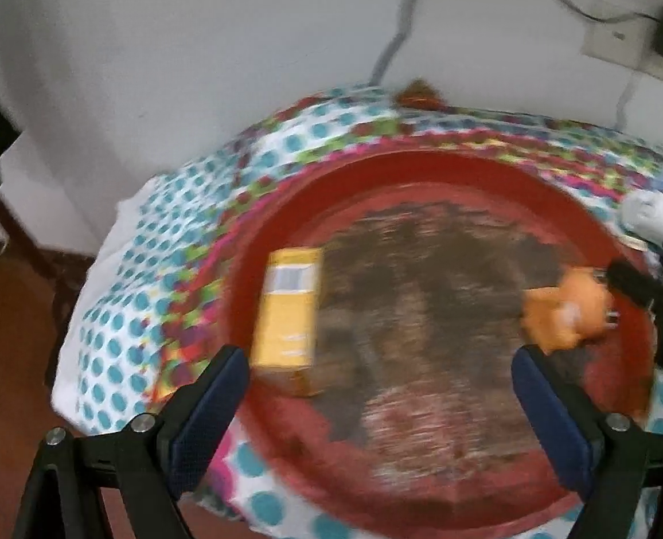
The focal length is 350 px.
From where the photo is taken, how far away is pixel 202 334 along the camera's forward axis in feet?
0.878

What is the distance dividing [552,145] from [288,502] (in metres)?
0.475

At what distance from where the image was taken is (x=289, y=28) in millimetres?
405

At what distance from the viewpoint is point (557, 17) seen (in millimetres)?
292

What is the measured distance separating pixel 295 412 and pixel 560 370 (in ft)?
0.621

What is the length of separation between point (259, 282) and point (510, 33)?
42.5cm

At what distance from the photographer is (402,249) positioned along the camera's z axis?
29.6cm

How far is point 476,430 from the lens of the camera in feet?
0.647

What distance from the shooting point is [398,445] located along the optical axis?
20.1 cm

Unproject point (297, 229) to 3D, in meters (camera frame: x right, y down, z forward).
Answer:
(-0.031, -0.036, 0.317)

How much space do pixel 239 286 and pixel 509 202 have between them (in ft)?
0.856

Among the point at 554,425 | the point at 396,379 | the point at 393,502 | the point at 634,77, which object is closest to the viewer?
the point at 554,425

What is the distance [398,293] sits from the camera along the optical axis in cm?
27.1

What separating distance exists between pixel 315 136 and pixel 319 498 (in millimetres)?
357

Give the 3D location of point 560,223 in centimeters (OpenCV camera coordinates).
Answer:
(21.2, -4.2, 27.6)

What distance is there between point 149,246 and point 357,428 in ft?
1.623

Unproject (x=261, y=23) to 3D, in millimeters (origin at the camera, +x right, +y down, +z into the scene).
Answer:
(-111, -341, 403)

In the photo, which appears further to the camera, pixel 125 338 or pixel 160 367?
pixel 125 338

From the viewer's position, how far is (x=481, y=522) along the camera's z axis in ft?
0.477

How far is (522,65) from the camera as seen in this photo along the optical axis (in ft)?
1.201

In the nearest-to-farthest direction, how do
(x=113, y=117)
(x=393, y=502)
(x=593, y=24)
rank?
(x=393, y=502), (x=593, y=24), (x=113, y=117)

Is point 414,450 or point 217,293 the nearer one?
point 414,450

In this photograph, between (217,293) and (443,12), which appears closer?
(217,293)
